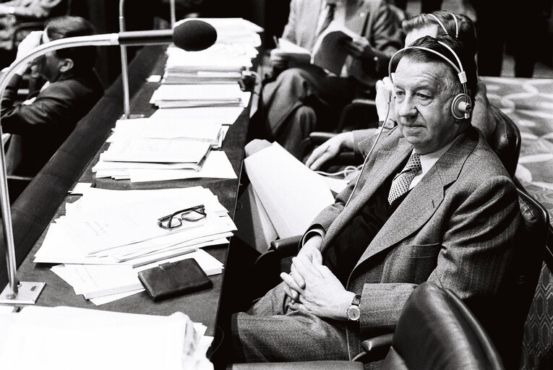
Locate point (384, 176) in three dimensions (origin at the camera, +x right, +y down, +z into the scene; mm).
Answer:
(303, -23, 1872)

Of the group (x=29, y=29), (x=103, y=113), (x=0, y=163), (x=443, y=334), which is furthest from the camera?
(x=29, y=29)

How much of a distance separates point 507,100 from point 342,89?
153cm

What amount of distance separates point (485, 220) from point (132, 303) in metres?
0.80

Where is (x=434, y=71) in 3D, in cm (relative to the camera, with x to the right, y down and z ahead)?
(39, -28, 166)

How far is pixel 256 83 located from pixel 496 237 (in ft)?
6.36

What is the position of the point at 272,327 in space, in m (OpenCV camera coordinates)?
(-0.01, 0.35, 1.65)

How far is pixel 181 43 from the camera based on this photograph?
1.45 metres

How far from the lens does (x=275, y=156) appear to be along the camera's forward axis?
2.36m

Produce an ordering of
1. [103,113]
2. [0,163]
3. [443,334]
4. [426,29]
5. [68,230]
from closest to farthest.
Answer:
[443,334] < [0,163] < [68,230] < [426,29] < [103,113]

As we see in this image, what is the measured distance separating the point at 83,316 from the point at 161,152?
94 centimetres

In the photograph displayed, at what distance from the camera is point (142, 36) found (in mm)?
1430

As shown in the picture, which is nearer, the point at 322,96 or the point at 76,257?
the point at 76,257

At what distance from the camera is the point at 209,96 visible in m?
2.76

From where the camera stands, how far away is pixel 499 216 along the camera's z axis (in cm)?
151

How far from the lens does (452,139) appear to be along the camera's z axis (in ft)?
5.60

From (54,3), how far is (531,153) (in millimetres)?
3533

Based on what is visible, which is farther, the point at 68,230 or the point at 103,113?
the point at 103,113

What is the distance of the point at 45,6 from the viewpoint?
5.00 meters

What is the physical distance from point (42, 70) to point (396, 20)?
1945 millimetres

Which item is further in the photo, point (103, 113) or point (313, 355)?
point (103, 113)

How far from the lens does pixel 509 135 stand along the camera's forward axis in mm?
2178

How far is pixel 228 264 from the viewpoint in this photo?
2441 millimetres
